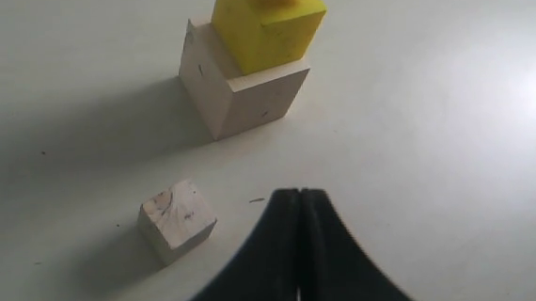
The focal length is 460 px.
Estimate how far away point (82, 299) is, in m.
0.317
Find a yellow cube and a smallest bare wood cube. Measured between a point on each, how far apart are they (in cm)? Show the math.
Yellow cube: at (266, 32), depth: about 33.3 cm
Smallest bare wood cube: at (176, 219), depth: about 32.8 cm
Difference in the image plane: about 14.7 cm
Depth difference = 33.3 - 32.8 = 0.5 cm
Distance = sqrt(difference in the image plane^2 + depth difference^2) = sqrt(14.7^2 + 0.5^2) = 14.7 cm
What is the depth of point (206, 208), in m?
0.340
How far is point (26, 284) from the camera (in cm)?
31.1
